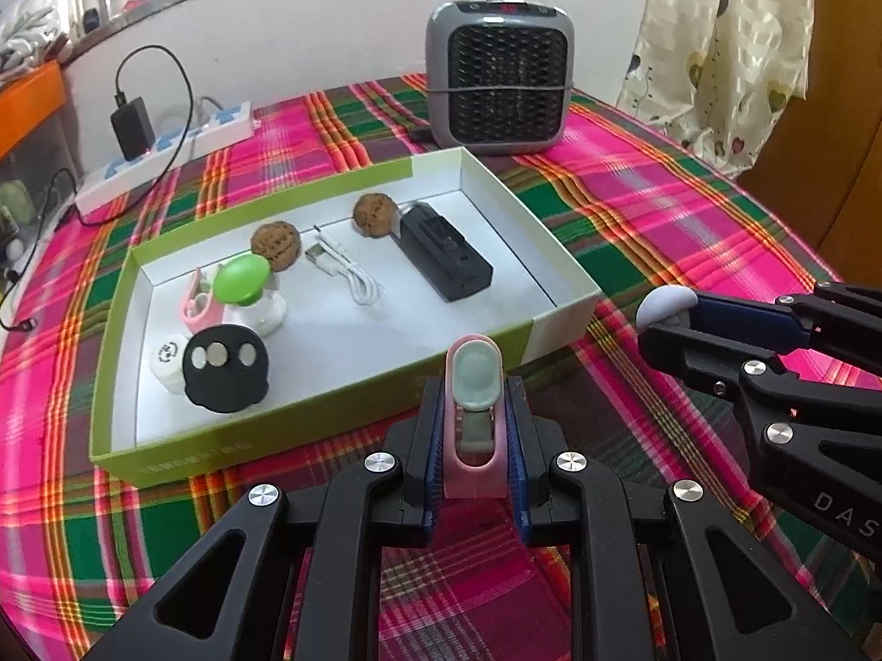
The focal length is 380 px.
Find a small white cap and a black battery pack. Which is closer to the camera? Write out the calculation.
Small white cap: at (170, 360), depth ≈ 13.9 cm
Black battery pack: at (445, 258), depth ≈ 19.2 cm
Depths: 13.9 < 19.2
Answer: small white cap
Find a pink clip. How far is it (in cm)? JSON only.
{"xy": [196, 304], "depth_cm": 16.8}
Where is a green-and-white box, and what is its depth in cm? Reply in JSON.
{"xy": [560, 329], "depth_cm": 16.4}
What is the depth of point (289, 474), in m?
0.13
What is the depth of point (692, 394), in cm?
16.4
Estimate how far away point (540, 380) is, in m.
0.17
